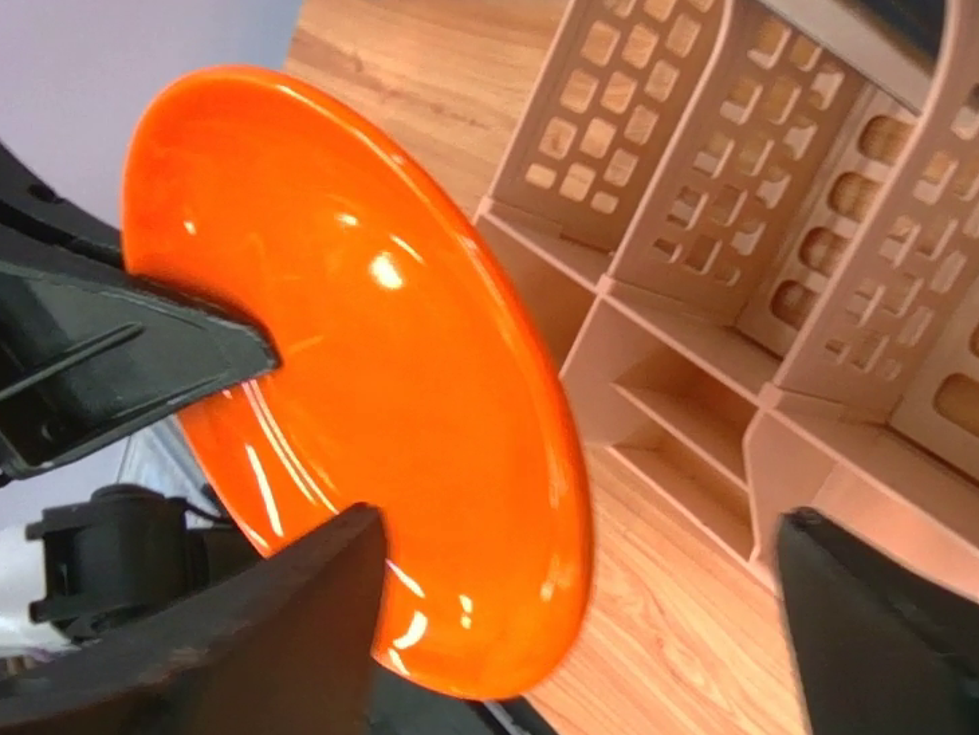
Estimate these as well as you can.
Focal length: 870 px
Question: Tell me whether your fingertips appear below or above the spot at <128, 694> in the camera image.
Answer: above

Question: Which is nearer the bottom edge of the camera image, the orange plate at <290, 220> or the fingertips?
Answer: the fingertips

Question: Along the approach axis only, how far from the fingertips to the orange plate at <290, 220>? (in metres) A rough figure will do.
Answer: 0.07 meters

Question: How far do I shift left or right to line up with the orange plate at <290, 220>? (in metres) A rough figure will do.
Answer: 0.06 meters to the left

